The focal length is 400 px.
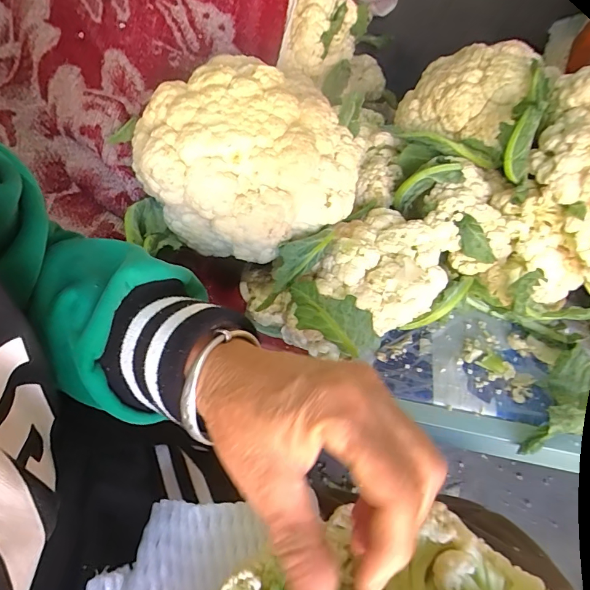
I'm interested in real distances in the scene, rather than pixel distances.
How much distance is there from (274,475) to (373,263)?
0.218m

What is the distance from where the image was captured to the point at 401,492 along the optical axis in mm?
142

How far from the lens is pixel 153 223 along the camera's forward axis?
351 mm

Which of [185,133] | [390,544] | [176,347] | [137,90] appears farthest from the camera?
[137,90]

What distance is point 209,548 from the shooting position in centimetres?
22.7

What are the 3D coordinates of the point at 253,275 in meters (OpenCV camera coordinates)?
(-0.039, -0.019, 0.380)

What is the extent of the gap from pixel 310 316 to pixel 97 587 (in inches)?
7.82

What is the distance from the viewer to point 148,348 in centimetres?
20.3

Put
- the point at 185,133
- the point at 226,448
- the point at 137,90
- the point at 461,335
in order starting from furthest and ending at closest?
the point at 461,335
the point at 137,90
the point at 185,133
the point at 226,448

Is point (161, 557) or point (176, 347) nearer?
point (176, 347)

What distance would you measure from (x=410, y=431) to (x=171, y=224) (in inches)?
9.97

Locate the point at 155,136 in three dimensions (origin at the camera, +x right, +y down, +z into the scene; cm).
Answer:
(-10.9, -12.4, 31.5)

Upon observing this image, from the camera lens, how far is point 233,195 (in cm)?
30.2

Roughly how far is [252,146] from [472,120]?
250mm

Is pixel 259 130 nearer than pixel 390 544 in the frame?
No

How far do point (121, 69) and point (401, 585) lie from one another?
451mm

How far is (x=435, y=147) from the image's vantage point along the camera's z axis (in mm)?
421

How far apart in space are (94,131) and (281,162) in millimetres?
179

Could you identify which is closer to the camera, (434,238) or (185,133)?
(185,133)

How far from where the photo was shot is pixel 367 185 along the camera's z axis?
419 millimetres

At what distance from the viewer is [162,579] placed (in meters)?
0.222

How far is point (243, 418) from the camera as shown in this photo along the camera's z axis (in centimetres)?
17.2

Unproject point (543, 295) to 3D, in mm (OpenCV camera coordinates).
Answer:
(243, 1, 395)
